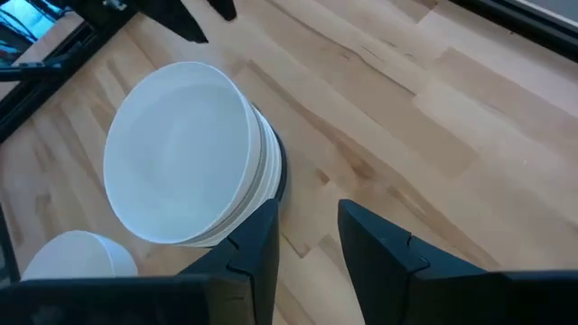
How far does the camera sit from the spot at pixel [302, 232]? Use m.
Looks like 0.347 metres.
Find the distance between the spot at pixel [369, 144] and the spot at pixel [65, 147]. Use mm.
Roughly 526 millimetres in a straight line.
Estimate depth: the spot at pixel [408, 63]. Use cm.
Looks like 37.1 centimetres.
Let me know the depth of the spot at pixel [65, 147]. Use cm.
Looks like 52.4 centimetres.
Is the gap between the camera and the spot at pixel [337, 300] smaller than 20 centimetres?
no
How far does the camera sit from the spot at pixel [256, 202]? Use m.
I'd say 0.256 metres.
